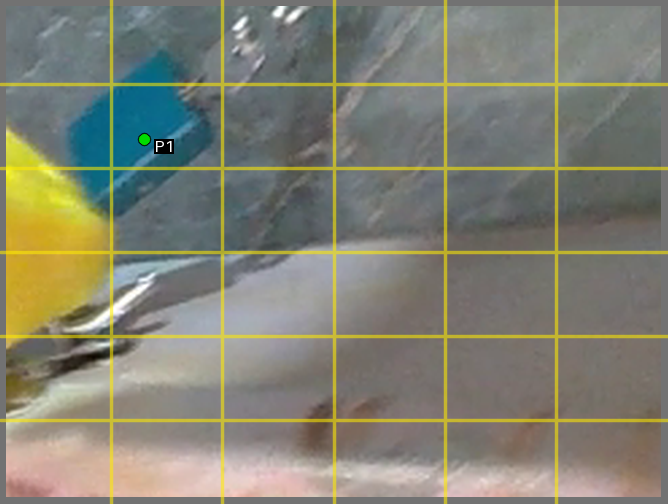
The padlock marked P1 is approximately 1.0 inches in width.
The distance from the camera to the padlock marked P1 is 7.6 inches.
